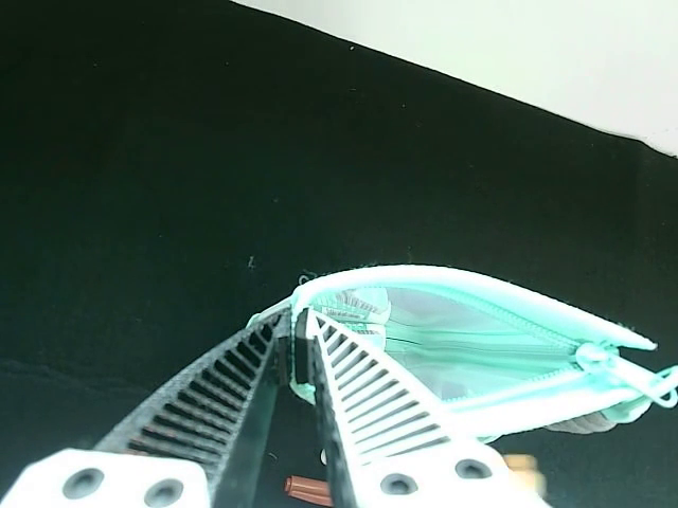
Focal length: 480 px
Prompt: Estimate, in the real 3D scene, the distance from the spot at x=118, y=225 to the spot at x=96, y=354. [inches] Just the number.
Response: 2.8

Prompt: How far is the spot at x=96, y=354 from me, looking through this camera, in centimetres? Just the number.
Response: 25.8

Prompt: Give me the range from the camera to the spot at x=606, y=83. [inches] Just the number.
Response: 14.1

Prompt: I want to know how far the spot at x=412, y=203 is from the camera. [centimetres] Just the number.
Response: 31.2

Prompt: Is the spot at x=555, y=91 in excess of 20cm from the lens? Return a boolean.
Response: True

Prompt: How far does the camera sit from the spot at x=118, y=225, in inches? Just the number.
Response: 10.6

